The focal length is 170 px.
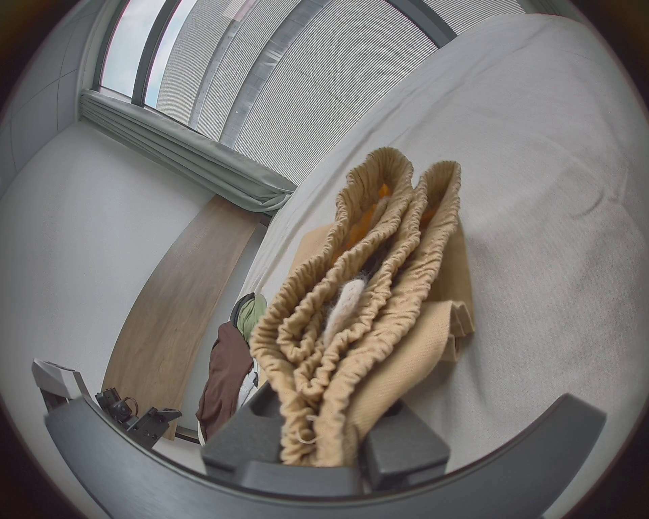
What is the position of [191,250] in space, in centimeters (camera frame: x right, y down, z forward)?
(-76.6, -5.3, 86.3)

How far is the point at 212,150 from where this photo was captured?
0.899 m

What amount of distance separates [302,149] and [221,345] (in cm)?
111.3

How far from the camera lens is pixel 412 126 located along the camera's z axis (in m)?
0.242

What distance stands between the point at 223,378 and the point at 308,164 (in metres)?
1.180

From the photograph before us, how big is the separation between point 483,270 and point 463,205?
6.0 cm

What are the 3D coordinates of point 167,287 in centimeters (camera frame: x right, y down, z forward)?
(-79.7, 14.1, 70.4)

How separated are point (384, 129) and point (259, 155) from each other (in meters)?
0.997

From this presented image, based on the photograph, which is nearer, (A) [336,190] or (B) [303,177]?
(A) [336,190]

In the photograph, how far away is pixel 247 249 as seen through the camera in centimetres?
109.7

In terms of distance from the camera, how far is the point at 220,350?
1.307 feet

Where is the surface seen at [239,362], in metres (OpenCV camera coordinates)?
(-0.183, 0.222, 0.324)

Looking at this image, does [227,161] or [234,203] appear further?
[234,203]

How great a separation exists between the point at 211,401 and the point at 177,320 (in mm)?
555

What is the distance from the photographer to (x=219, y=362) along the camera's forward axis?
36.8 cm

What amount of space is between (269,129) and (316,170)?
467 millimetres

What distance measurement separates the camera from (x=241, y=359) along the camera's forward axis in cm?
32.8

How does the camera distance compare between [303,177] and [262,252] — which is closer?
[262,252]

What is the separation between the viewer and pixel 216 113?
2.666 ft

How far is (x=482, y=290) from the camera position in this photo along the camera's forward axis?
83mm
